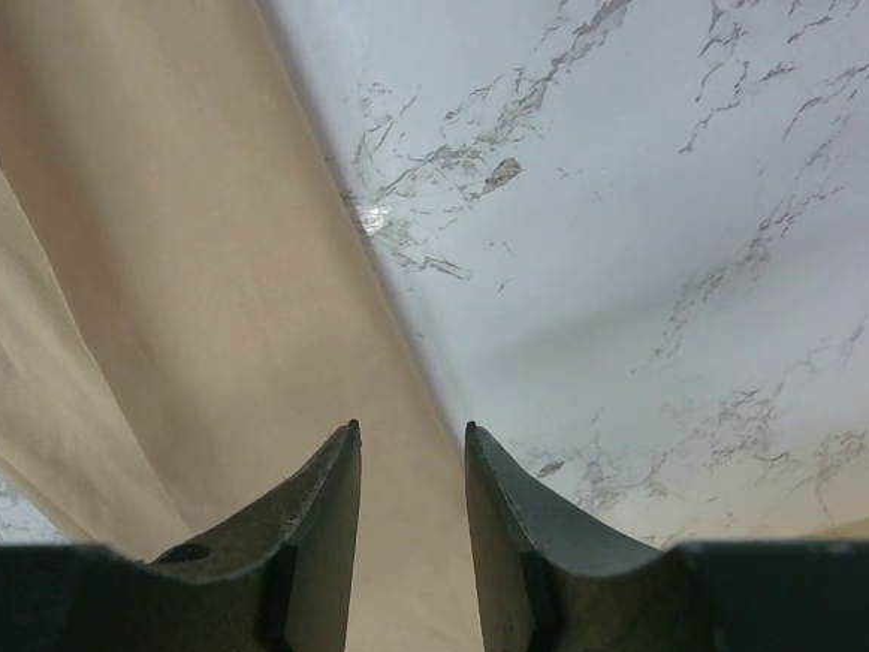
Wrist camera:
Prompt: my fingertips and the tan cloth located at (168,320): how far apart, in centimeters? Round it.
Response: 14 centimeters

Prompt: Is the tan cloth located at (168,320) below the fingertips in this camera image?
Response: no

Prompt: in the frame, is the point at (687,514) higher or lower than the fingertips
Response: lower

